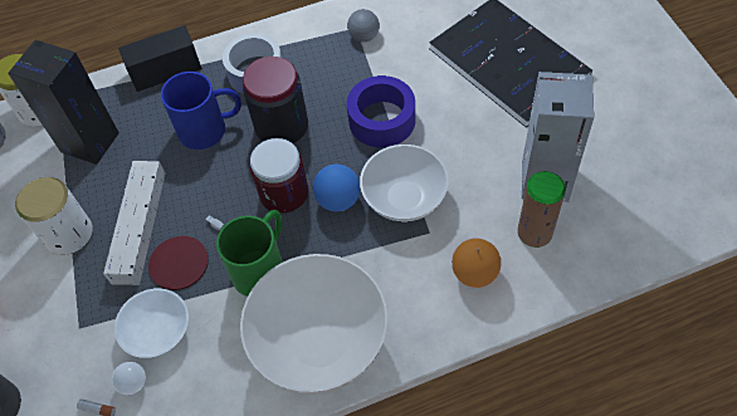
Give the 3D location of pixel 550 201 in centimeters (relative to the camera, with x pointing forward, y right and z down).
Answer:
(108.4, 24.5, -0.8)

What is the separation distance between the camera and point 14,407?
1104mm

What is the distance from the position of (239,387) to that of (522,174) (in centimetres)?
52.9

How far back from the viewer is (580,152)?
111.8 cm

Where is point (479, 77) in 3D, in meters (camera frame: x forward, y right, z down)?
(1.345, 0.187, -0.219)

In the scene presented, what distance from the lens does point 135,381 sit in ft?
3.58

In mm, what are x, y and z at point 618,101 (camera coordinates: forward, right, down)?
(1326, 414, -177)

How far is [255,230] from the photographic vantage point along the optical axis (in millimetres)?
1162

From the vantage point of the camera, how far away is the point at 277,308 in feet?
3.75

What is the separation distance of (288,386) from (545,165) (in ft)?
1.55

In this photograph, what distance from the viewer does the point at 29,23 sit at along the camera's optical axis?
8.639 feet

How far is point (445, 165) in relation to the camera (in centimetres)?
128.0

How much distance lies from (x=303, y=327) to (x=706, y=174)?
663 mm

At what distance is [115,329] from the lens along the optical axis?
3.733 ft

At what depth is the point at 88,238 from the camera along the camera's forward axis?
4.062 feet
